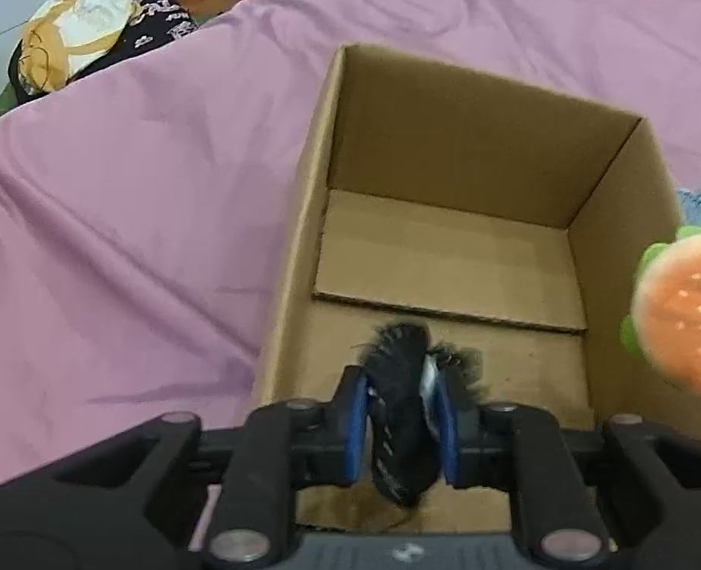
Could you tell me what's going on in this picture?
A black gripper with blue pads is holding a dark, fuzzy-edged item over an open cardboard box that sits on a pinkish-purple cloth.
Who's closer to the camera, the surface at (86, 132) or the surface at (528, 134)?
The surface at (528, 134) is closer to the camera.
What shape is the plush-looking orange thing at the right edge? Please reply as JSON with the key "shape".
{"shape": "round"}
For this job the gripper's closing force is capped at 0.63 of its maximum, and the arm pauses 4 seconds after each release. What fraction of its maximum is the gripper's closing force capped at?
The closing force is capped at 0.63 of its maximum.
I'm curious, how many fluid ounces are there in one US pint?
There are 16 US fluid ounces in one US pint.
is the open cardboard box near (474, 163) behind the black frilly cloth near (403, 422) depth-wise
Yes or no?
yes
